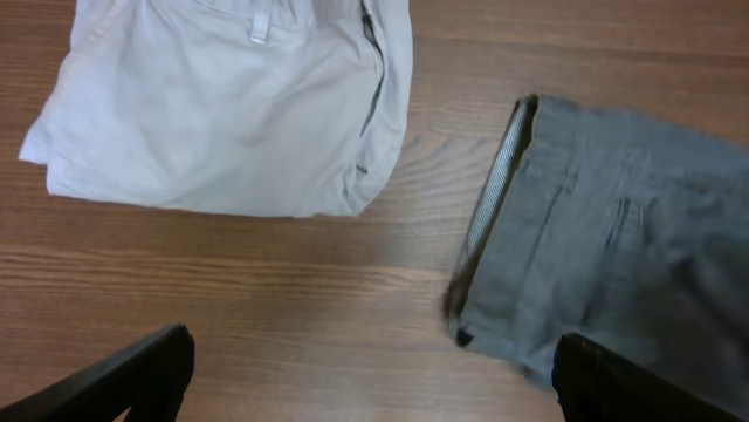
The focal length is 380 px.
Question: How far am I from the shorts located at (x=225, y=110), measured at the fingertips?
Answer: 25.8 centimetres.

